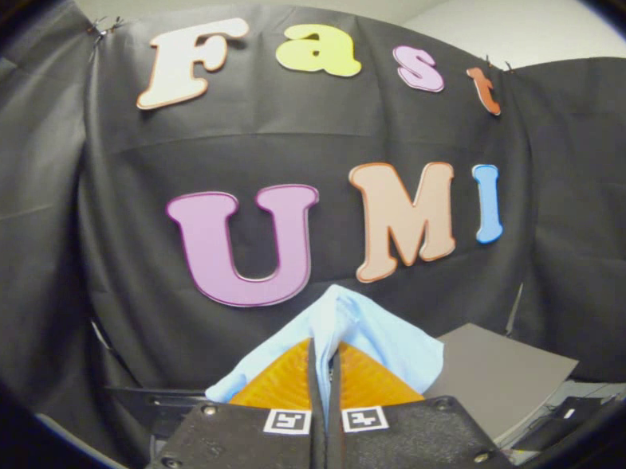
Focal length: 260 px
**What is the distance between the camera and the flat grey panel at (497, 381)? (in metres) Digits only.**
0.28

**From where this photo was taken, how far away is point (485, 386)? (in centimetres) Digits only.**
28

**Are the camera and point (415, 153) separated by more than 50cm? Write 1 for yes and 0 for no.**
1

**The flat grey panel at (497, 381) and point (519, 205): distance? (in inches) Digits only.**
31

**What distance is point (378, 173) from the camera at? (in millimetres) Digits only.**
546

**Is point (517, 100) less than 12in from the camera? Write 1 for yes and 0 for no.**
0

